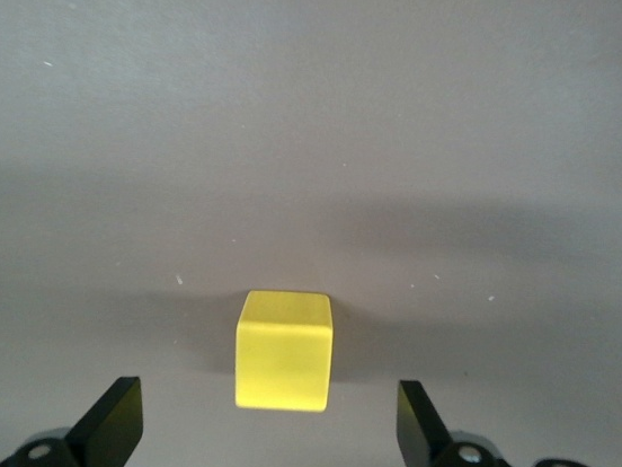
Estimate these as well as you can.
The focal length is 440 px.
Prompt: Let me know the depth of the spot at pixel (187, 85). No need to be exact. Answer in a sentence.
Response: The spot at pixel (187, 85) sits 24 centimetres from the camera.

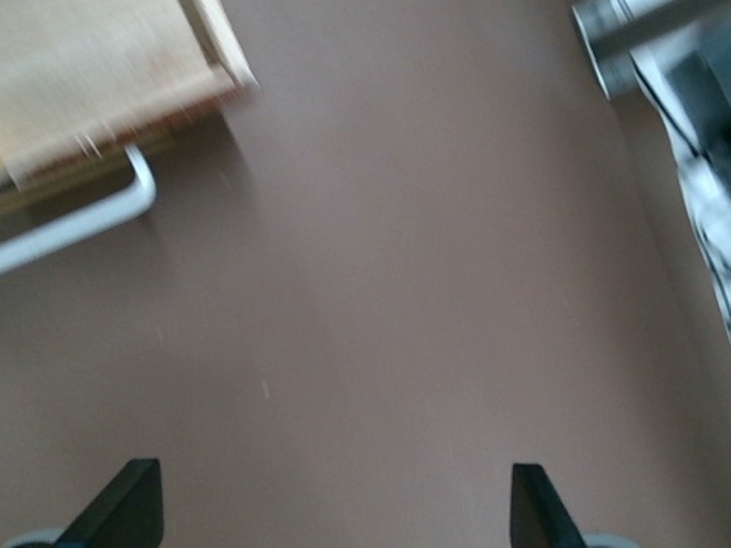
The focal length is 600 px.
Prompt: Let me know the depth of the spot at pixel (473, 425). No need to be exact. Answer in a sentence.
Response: The spot at pixel (473, 425) sits 58 centimetres from the camera.

